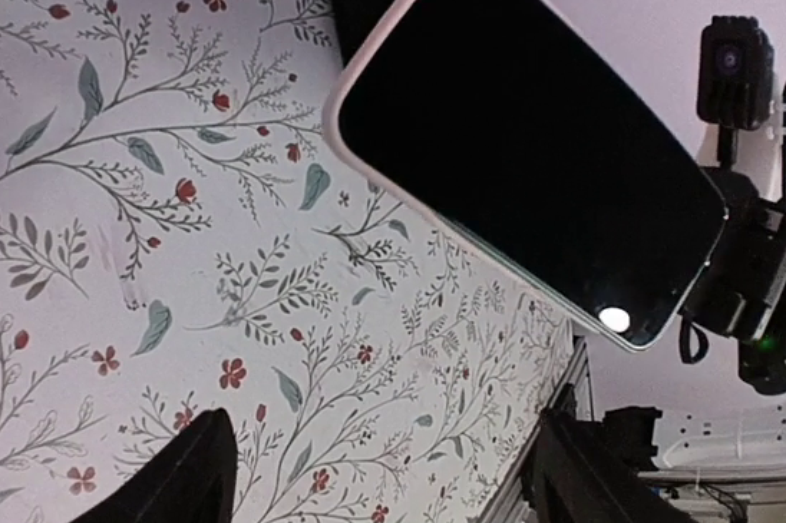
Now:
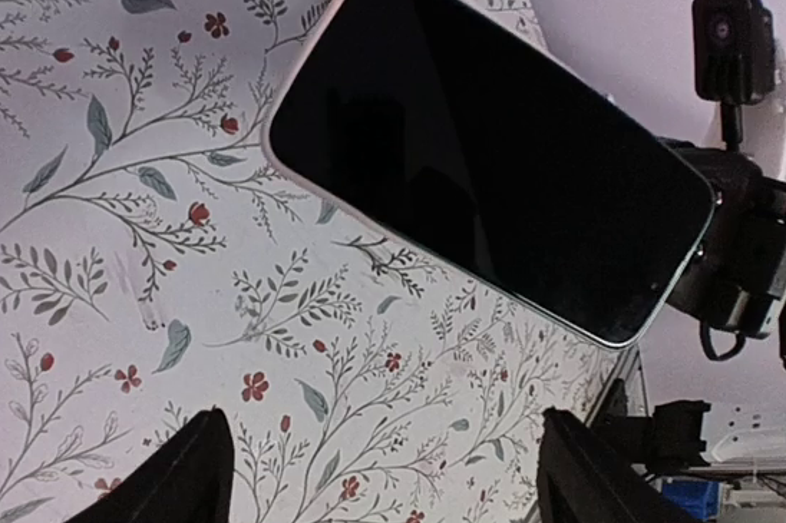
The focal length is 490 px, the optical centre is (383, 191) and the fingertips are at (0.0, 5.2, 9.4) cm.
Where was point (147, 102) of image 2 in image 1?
[140, 70]
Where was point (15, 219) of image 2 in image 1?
out of view
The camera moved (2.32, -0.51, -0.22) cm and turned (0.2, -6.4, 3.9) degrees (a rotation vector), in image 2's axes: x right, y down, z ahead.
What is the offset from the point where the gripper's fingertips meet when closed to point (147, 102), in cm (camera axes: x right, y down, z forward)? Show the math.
Same point in image 1: (140, 70)
Lens distortion: large, but it has little effect on this depth
Without the rotation = (140, 70) rotated by (-0.2, 6.4, -3.9) degrees = (198, 92)
Parallax in x = 198 − 147 = 51 px
Pixels from centre = 198 − 383 = -185 px
Depth = (focal length × move right − pixels from centre × move ahead) ÷ parallax = (490 × 2.32 − (-185) × (-0.22)) ÷ 51 = (1136.8 − 40.7) ÷ 51 = 1096.1 ÷ 51 = 21.5 cm
Right of the camera ≈ -11.3 cm
Down from the camera ≈ -4.3 cm
From the fingertips = (right, down, depth) − fingertips = (-11.3, -4.3, 21.5) − (0.0, 5.2, 9.4) = (-11.3, -9.5, 12.1) cm
Between the fingers? no
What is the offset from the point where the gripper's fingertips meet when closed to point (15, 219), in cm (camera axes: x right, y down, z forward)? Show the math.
Same point in image 1: out of view, so can't triangulate
Estimated depth ≈ 16.6 cm
Right of the camera ≈ -15.5 cm
Down from the camera ≈ 1.2 cm
From the fingertips = (right, down, depth) − fingertips = (-15.5, 1.2, 16.6) − (0.0, 5.2, 9.4) = (-15.5, -4.0, 7.2) cm
Between the fingers? no
